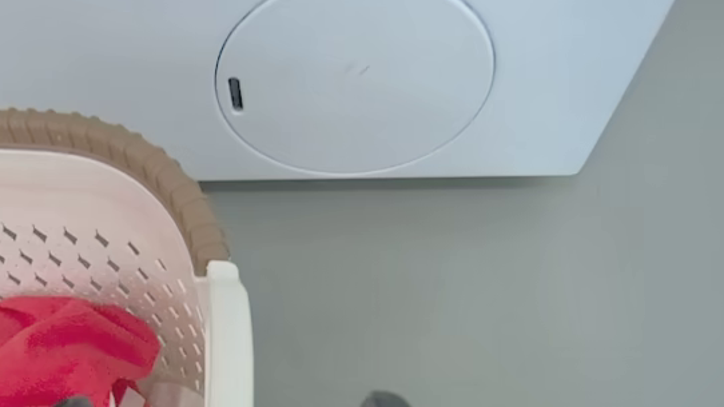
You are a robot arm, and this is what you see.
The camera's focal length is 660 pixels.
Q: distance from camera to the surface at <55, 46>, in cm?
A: 30.7 cm
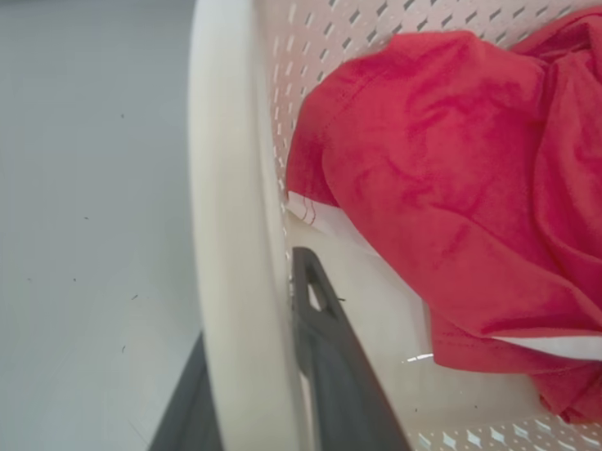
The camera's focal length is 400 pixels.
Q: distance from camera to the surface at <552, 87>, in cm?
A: 19.9 cm
